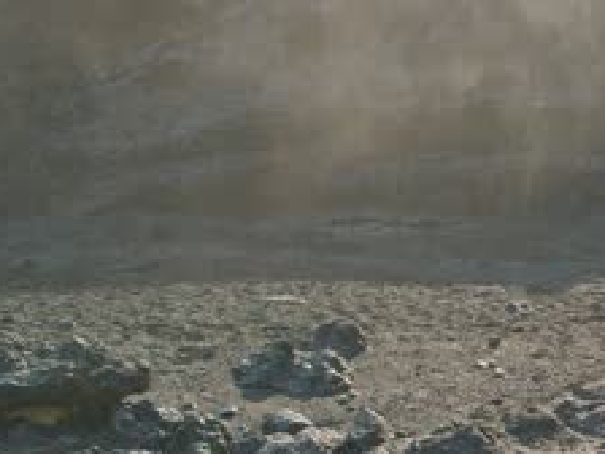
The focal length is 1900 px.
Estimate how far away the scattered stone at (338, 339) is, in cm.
1257.8
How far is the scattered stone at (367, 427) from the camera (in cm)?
1002.3
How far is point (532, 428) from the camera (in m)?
10.496
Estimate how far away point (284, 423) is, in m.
10.523
